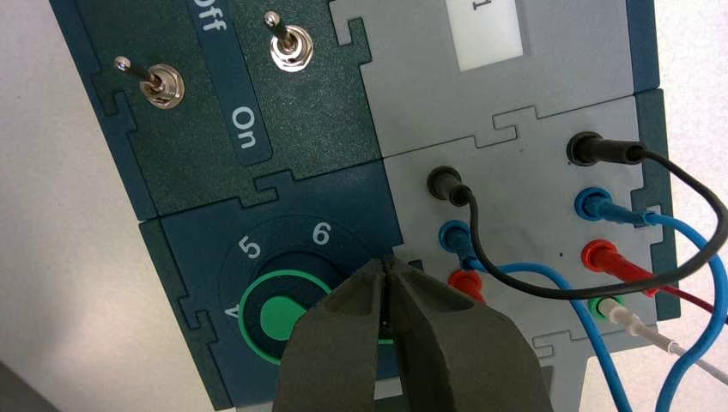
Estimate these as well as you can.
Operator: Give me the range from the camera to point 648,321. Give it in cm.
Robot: ~15.9 cm
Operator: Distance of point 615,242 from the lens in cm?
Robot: ~15.1 cm
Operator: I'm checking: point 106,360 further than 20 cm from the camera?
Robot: yes
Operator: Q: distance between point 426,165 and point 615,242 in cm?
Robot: ~8.6 cm
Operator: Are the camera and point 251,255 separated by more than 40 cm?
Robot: no
